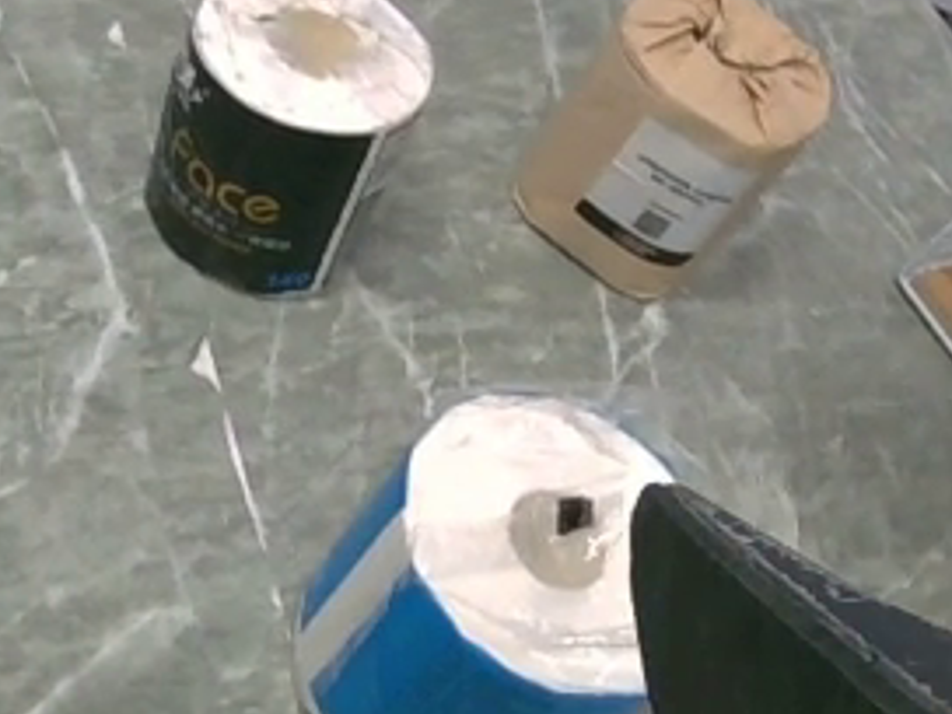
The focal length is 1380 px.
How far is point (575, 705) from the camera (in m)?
0.403
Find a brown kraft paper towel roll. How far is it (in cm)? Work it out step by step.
Position in the image: (701, 99)
Edges: (578, 257), (765, 13)
Span in the image = √((765 - 578)² + (257 - 13)²) = 307 px
Actual span ≈ 14.0 cm
Depth = focal length · actual span / span in the image = 1380 · 14.0 / 307 = 62.9 cm
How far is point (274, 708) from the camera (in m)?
0.481
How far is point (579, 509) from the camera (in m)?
0.440
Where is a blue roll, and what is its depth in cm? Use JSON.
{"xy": [467, 659], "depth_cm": 40.2}
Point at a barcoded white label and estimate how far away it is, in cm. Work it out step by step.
Position in the image: (663, 197)
Edges: (614, 159), (716, 227)
Span in the image = √((716 - 614)² + (227 - 159)²) = 123 px
Actual span ≈ 5.8 cm
Depth = focal length · actual span / span in the image = 1380 · 5.8 / 123 = 65.1 cm
